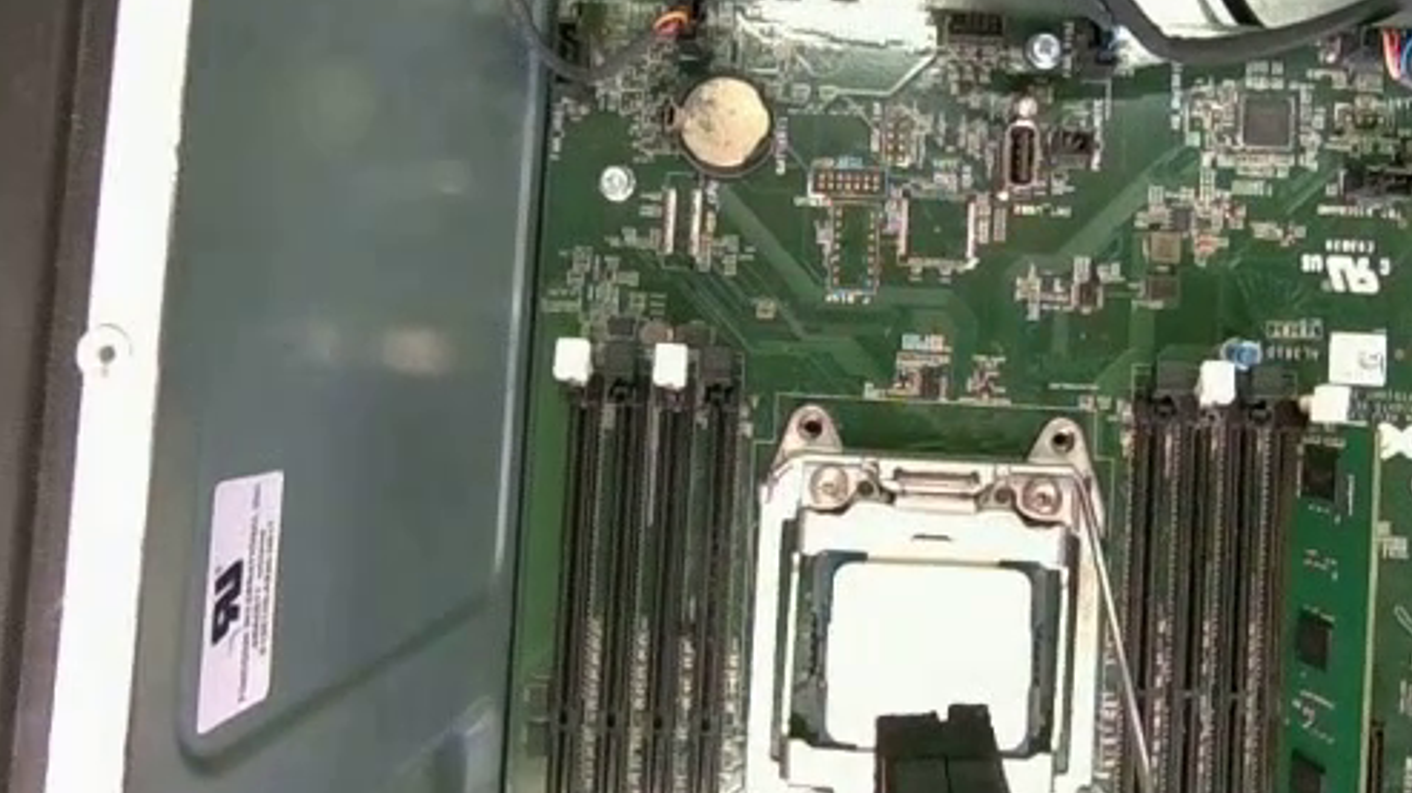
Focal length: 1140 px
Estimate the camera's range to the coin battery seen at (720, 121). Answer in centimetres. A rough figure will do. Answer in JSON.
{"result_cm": 25}
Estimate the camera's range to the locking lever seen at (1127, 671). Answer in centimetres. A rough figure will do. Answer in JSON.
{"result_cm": 24}
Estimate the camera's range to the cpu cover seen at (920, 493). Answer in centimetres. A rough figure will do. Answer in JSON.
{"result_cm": 25}
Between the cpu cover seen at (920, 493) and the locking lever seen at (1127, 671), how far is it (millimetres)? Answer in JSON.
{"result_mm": 58}
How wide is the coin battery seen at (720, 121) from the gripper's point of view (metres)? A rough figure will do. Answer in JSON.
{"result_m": 0.02}
